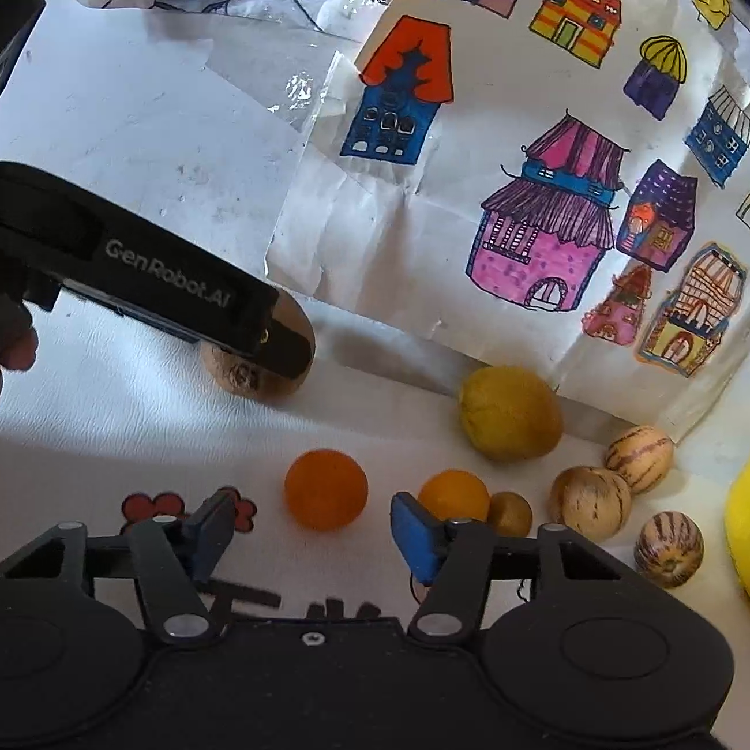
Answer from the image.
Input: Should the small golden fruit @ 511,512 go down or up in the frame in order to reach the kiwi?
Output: up
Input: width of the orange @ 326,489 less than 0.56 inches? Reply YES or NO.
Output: NO.
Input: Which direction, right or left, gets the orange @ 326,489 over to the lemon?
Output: right
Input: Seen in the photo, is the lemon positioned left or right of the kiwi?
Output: right
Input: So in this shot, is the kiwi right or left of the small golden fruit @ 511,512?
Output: left
